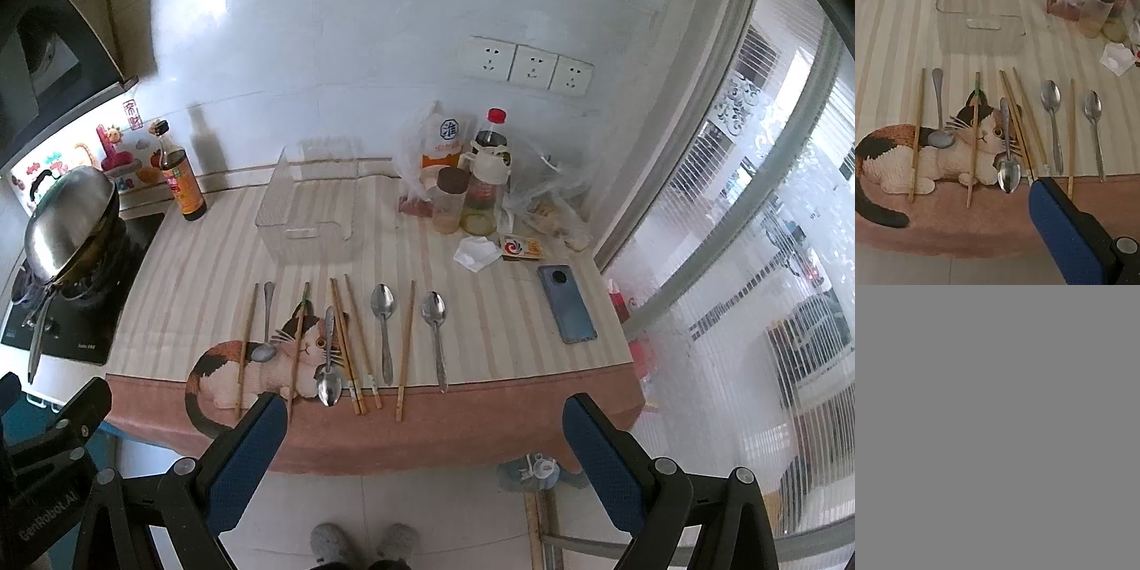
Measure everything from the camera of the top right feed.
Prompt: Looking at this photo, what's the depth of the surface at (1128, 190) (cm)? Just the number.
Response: 48.8

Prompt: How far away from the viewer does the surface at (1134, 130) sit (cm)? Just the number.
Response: 53.7

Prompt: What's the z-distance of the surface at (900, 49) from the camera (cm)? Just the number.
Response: 51.7

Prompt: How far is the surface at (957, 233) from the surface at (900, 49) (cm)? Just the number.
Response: 33.1

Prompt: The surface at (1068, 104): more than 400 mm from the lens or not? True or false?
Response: True.

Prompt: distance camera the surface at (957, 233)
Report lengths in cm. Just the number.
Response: 42.2

